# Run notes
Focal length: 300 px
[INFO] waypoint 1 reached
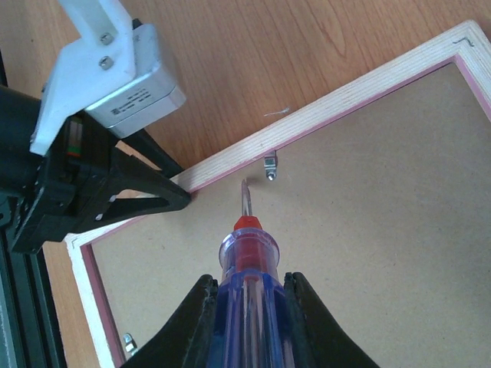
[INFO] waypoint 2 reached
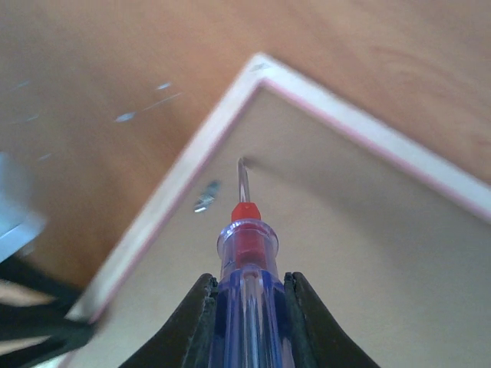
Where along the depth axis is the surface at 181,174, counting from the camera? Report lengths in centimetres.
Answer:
approx. 21.4 centimeters
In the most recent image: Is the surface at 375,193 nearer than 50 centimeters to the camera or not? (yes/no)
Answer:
yes
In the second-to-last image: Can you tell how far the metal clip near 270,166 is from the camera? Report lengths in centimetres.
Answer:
approx. 21.3 centimeters
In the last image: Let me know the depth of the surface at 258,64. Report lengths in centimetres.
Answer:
approx. 22.3 centimeters
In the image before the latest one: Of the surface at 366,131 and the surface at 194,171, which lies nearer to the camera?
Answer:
the surface at 366,131
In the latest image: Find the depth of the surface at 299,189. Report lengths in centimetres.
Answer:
approx. 21.0 centimeters
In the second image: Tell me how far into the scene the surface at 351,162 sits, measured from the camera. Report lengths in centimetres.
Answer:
approx. 21.2 centimeters
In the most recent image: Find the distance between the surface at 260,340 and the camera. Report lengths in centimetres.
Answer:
approx. 6.1 centimeters
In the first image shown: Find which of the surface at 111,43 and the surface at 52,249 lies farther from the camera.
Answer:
the surface at 52,249
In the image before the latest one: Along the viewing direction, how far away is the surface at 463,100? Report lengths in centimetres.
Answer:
approx. 18.0 centimeters
